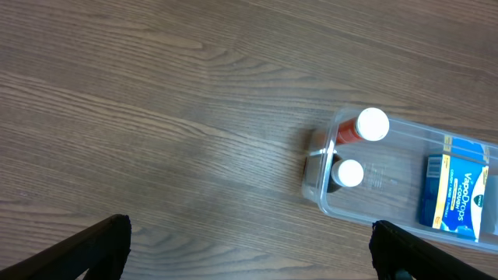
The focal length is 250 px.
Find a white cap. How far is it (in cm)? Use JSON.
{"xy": [372, 123], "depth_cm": 25.8}
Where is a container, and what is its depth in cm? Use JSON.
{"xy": [384, 198], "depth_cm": 40.0}
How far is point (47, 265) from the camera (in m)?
0.059
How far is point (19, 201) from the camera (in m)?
0.330
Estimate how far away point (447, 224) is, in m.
0.371
